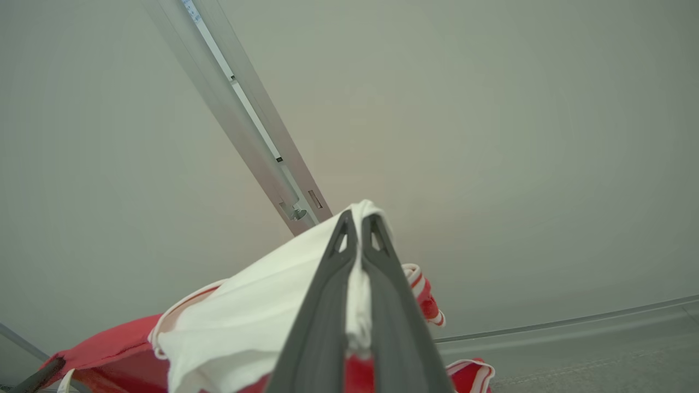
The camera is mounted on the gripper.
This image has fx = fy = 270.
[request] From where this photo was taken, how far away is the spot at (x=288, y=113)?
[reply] 14.2 in
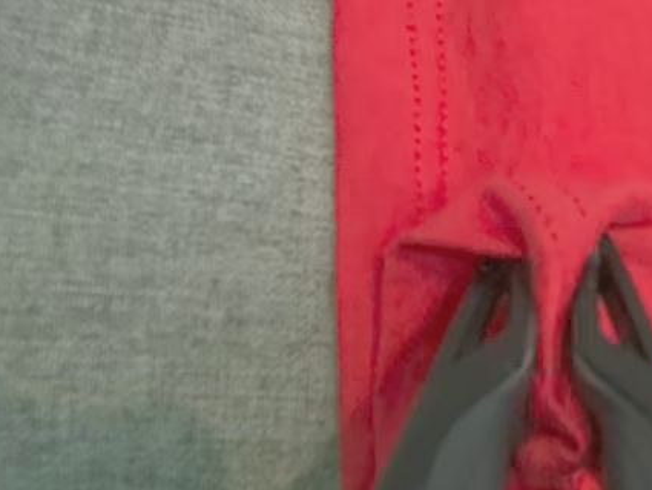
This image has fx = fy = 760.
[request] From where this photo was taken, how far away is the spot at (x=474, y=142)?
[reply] 4.6 in
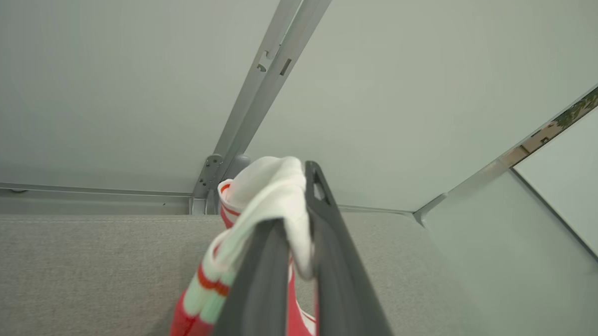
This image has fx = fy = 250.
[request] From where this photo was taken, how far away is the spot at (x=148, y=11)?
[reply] 12.0 in
